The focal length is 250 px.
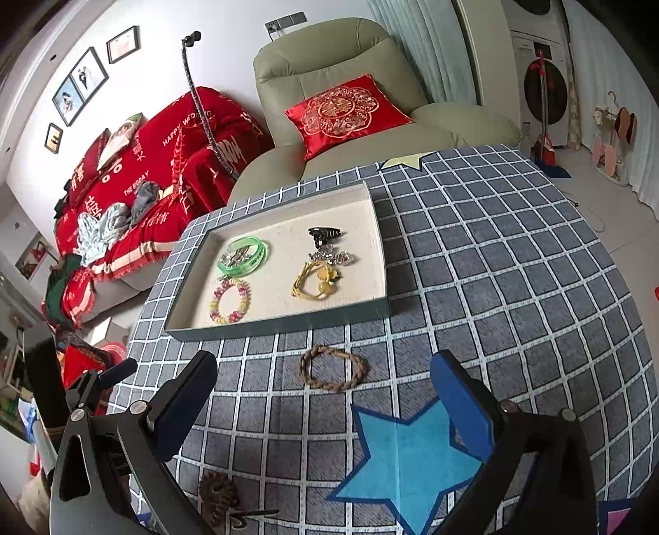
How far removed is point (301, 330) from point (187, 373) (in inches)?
7.09

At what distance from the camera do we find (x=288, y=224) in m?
0.394

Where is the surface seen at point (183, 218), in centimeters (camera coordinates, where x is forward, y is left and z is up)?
(98.9, 62.1, 28.1)

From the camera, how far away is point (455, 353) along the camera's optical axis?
0.624 ft

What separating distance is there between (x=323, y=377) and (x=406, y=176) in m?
0.337

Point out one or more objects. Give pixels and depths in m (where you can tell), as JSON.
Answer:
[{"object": "blue felt star", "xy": [408, 461], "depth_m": 0.151}, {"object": "brown braided cord bracelet", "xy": [333, 367]}]

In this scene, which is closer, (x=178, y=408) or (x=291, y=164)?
(x=178, y=408)

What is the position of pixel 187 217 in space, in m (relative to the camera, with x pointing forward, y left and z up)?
(0.916, 0.556, 0.262)

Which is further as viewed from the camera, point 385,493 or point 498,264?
point 498,264

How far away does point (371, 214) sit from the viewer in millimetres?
342

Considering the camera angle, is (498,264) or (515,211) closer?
(498,264)

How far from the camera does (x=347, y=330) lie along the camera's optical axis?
0.807 feet

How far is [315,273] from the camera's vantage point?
0.998 ft

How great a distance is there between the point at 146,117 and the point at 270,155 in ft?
4.681

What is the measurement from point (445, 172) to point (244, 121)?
1.378m

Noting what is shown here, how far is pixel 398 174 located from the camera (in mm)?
393

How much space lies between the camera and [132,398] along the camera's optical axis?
11.23 inches

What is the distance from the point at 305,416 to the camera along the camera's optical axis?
203 mm
